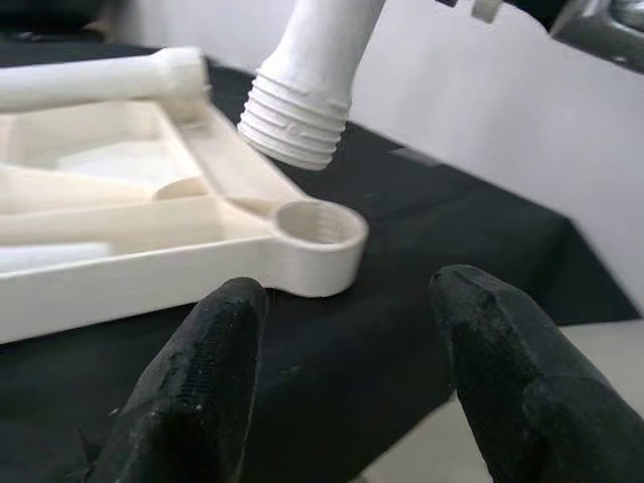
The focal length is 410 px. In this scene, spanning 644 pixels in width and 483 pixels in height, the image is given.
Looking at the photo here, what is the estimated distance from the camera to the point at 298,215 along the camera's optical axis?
23.8cm

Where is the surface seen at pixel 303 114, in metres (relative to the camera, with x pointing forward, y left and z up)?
(0.189, 0.010, 0.058)

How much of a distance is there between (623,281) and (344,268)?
0.306 m

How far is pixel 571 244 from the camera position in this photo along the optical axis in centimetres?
40.1

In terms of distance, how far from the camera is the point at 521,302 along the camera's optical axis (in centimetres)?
7.2

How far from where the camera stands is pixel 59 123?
33.5cm

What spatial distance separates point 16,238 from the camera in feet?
0.640

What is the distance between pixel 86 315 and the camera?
0.176 metres

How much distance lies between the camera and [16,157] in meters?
0.285

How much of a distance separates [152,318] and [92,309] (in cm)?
2.8

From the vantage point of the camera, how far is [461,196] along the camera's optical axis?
40.4 centimetres

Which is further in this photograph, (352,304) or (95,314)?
(352,304)

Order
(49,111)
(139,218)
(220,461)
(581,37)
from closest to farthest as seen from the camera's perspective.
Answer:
(220,461) → (581,37) → (139,218) → (49,111)

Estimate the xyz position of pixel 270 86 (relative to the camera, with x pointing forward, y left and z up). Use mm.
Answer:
(189, 26, 71)

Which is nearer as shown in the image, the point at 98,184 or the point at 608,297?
the point at 98,184

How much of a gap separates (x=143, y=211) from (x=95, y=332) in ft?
0.224

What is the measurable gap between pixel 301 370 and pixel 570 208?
33.6 cm

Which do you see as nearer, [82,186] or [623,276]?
[82,186]

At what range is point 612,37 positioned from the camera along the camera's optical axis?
0.160 m

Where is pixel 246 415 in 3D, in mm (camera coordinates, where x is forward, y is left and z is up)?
(80, 15, -34)

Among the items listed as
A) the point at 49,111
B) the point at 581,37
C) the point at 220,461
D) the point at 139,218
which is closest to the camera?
the point at 220,461

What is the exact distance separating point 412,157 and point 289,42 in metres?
0.310
